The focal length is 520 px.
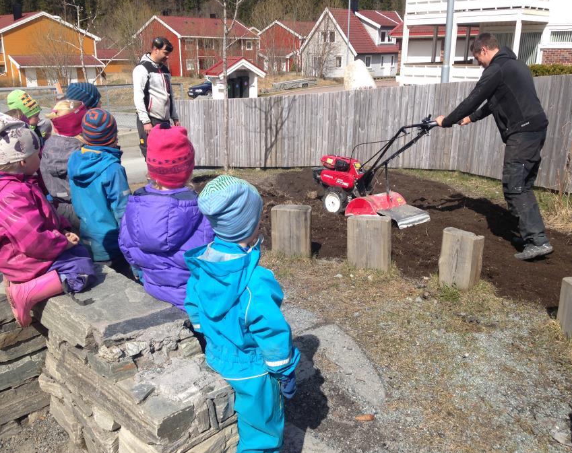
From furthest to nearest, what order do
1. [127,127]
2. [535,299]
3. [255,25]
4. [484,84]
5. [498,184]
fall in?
[255,25] > [127,127] > [498,184] > [484,84] > [535,299]

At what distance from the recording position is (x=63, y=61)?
979 inches

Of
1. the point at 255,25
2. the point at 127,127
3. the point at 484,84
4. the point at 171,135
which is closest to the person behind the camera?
the point at 171,135

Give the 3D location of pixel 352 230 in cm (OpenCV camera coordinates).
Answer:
(72, 4, 557)

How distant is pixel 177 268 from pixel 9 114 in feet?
13.3

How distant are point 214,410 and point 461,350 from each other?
2.39 m

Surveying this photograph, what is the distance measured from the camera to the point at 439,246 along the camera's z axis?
602 cm

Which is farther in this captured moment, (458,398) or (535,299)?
(535,299)

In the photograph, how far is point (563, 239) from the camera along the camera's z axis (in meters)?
6.30

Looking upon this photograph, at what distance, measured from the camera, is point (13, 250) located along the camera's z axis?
3.00 metres

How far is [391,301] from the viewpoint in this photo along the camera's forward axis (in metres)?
4.93

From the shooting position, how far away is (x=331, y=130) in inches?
462

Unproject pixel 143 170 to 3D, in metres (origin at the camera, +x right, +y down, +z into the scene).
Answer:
(-3.24, -1.27, 11.84)

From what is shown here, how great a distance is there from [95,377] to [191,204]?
109 cm

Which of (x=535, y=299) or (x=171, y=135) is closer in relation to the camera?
(x=171, y=135)

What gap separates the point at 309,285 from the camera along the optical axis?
5420mm

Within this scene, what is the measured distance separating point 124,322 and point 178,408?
2.23 ft

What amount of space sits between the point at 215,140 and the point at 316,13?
5471 centimetres

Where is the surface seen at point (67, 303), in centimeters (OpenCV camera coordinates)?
(-131, 46, 312)

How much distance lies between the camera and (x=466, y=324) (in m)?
4.49

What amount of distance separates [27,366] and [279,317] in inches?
87.6

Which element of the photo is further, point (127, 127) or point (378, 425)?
point (127, 127)

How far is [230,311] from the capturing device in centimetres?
248
